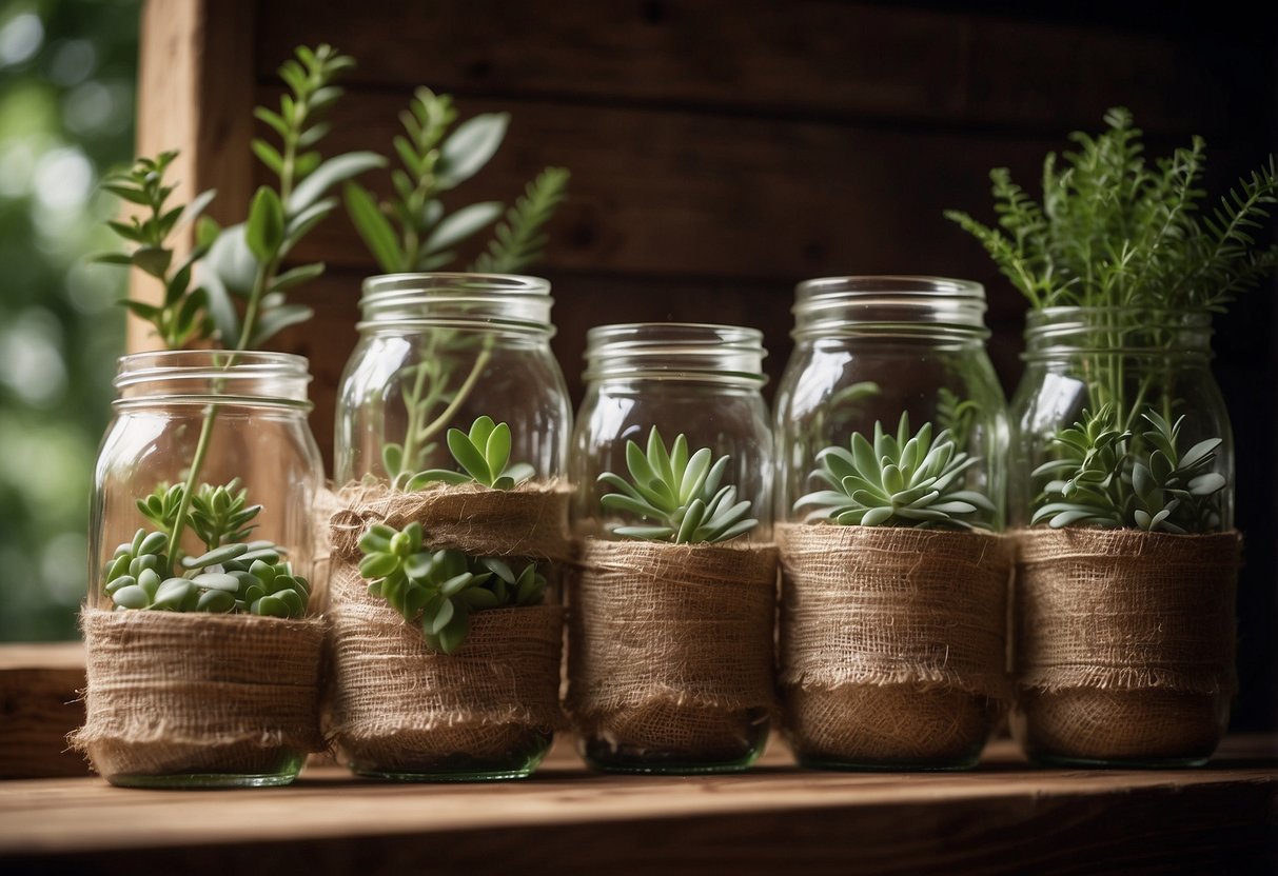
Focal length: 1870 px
Query: Where along the depth axis is the green succulent at 205,580, counting from the camera?
[a] 36.0 cm [b] 60.1 cm
Result: [b] 60.1 cm
Query: What is the direct line distance between the burlap wrap at 421,681 and the mason jar at 511,522?
[a] 6.0 cm [b] 15.6 cm [c] 9.7 cm [d] 3.7 cm
Result: [a] 6.0 cm
Query: Give the depth of the burlap wrap at 421,681 relative to the camera.
[a] 116.8 cm [b] 60.9 cm
Result: [b] 60.9 cm
Query: Looking at this photo, is the surface at 257,11 farther from the camera than the mason jar at 511,522?
[a] No [b] Yes
Result: [b] Yes
